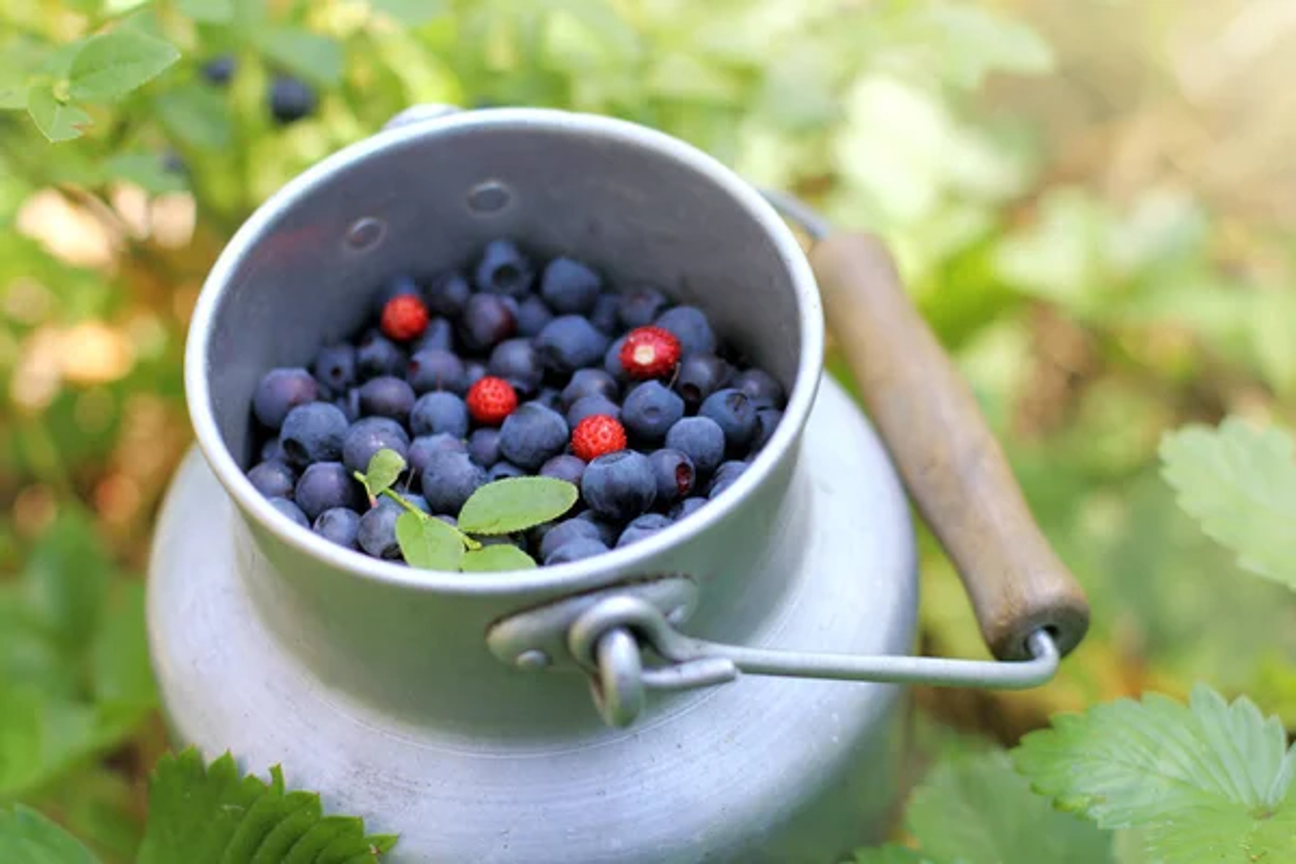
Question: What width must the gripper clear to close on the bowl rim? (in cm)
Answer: 9.5 cm

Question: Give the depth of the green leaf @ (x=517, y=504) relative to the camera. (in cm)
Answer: 30.5 cm

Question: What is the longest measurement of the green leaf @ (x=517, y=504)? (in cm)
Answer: 1.8 cm

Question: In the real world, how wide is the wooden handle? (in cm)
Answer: 1.7 cm

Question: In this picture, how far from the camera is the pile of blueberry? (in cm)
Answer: 35.2 cm

